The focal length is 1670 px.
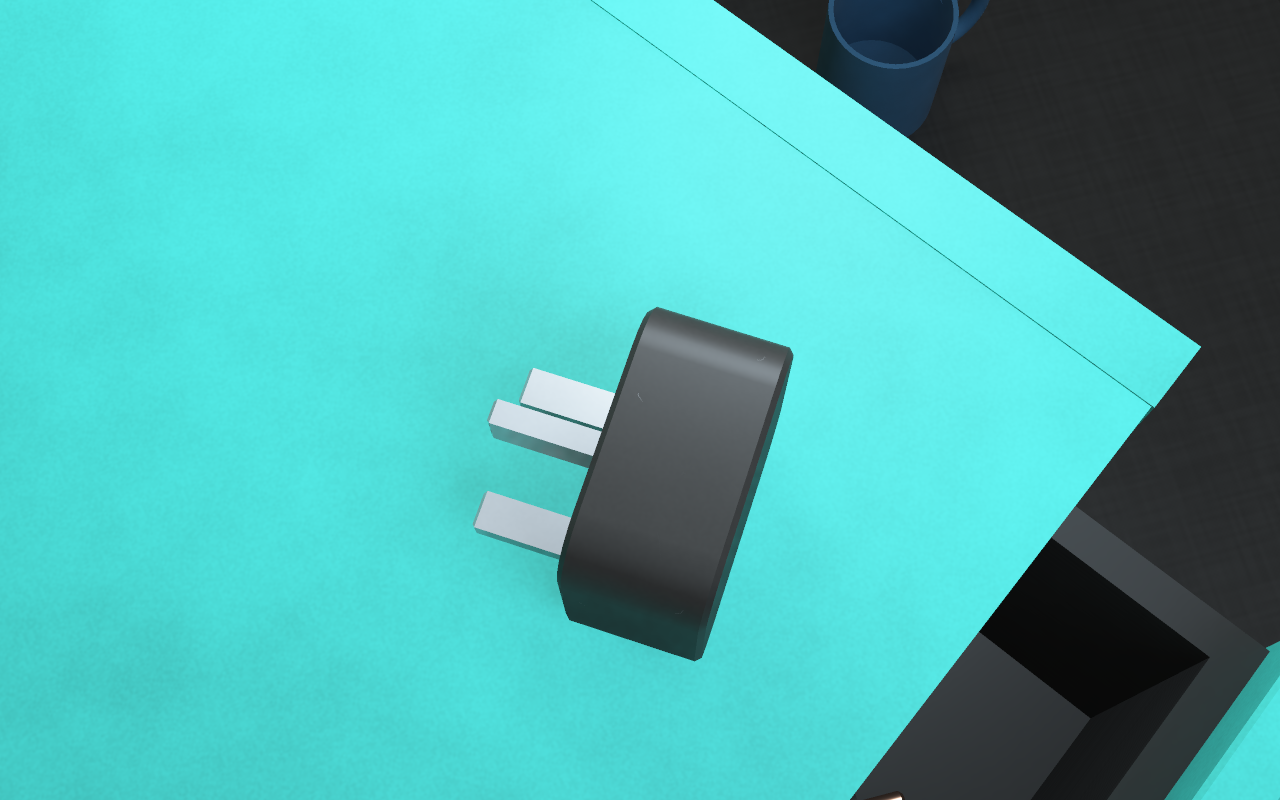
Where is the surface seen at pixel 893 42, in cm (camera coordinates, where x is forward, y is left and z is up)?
(105.6, -16.0, 22.6)

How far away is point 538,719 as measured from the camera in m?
0.272

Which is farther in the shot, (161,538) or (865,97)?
(865,97)

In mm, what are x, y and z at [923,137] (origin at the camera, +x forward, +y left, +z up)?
(1042, -177, 164)

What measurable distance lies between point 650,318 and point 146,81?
0.395ft

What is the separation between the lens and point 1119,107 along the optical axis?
104.7 cm

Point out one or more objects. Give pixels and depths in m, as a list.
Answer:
- charger [649,477]: 0.238 m

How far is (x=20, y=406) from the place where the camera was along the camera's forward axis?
0.949 ft

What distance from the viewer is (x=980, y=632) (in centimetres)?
40.3

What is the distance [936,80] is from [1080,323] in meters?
0.730

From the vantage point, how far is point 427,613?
0.910ft

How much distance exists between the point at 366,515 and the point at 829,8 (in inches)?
29.05

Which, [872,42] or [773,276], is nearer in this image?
[773,276]

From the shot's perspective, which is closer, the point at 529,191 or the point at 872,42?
the point at 529,191

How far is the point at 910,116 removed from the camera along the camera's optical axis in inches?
39.88

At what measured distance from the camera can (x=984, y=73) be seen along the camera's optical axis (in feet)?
3.462

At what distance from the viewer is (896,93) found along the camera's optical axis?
0.977m

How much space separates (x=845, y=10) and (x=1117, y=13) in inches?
7.48
